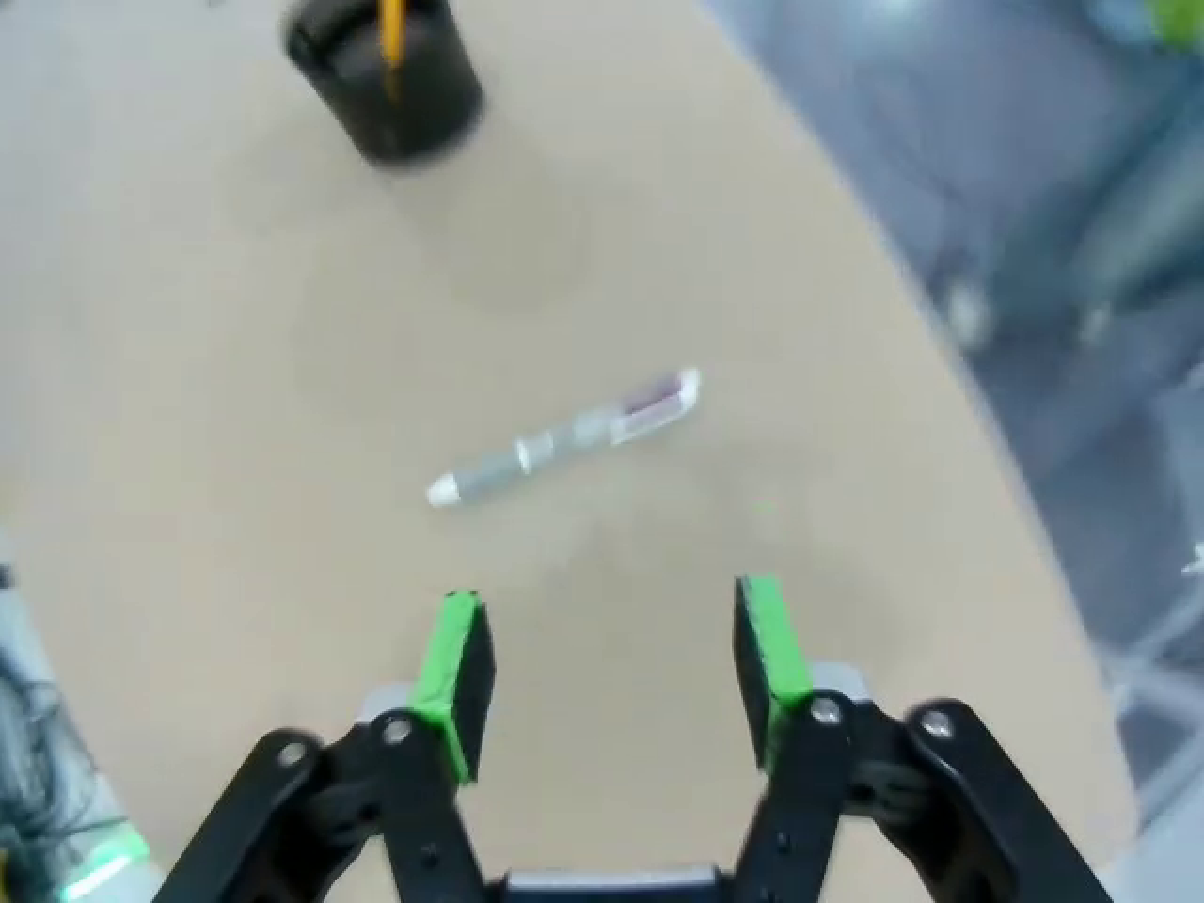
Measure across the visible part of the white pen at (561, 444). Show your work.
True size ≈ 14.4 cm
Edges: (430, 500), (699, 387)
Size in pixels = √((699 - 430)² + (500 - 387)²) = 292 px
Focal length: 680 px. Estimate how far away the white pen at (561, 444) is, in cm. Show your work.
Depth = focal length × true size / size in pixels = 680 × 14.4 / 292 = 33.5 cm
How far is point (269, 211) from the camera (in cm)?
35.0
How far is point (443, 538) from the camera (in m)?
0.336
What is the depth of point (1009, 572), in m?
0.323
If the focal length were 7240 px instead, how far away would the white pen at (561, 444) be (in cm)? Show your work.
Depth = focal length × true size / size in pixels = 7240 × 14.4 / 292 = 357.0 cm
